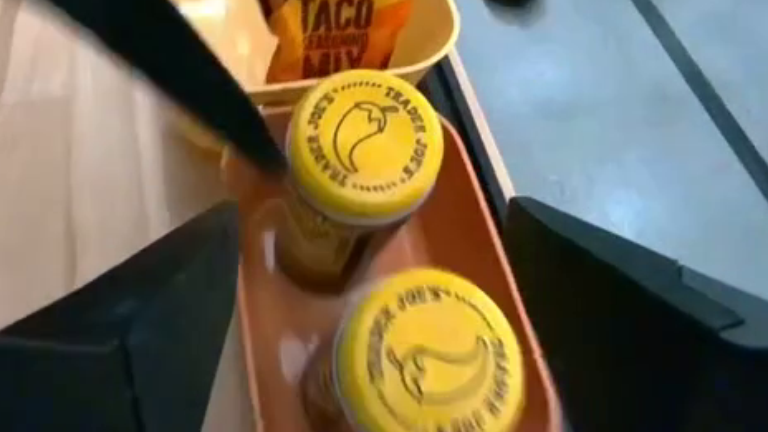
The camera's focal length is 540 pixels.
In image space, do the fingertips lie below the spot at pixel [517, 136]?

Yes.

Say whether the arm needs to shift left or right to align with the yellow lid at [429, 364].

Right.

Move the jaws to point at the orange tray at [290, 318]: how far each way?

Left: 22 mm, down: 99 mm.

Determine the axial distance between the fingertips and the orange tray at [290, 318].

96 mm.

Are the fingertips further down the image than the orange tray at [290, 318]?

No.

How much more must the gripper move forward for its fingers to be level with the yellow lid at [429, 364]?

8 mm.

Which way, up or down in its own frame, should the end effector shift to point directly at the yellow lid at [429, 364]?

Down.

